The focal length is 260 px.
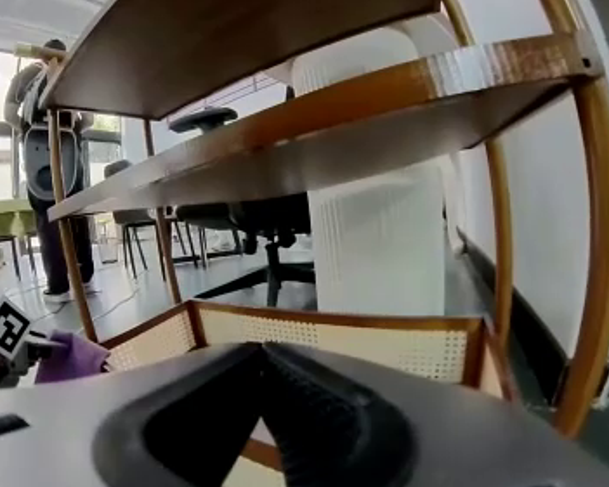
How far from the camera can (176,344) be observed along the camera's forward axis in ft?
2.003

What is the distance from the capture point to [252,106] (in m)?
4.222

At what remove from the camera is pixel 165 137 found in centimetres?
494.5

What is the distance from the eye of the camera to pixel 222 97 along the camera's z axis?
14.479ft

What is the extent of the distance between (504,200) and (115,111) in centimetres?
65.5

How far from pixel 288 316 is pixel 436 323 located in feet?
0.882

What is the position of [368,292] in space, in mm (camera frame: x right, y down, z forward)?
(120, 91, 489)

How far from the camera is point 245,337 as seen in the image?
0.589 metres

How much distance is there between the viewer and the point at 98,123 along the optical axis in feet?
12.682

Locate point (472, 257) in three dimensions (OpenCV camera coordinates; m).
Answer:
(0.816, 0.079, 1.195)

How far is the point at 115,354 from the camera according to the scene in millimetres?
461

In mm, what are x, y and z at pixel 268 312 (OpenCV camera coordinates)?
(-74, 147, 544)

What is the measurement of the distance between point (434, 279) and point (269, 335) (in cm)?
34.6

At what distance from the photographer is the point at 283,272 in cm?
105.1

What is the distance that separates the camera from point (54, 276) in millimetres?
1133

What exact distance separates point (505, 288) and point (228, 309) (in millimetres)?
531
